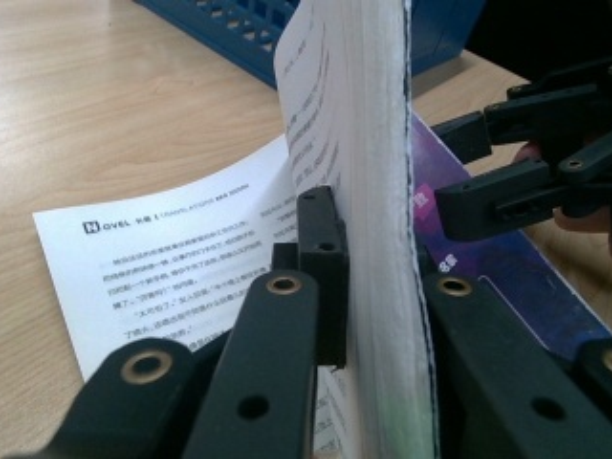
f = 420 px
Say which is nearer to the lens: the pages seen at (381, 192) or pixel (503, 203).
pages seen at (381, 192)

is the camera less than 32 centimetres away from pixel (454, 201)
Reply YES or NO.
YES.

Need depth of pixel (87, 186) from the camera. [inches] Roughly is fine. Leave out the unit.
8

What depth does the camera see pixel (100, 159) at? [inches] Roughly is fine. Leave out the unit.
9

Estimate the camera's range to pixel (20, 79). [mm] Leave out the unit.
255

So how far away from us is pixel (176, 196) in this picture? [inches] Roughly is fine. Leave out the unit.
8

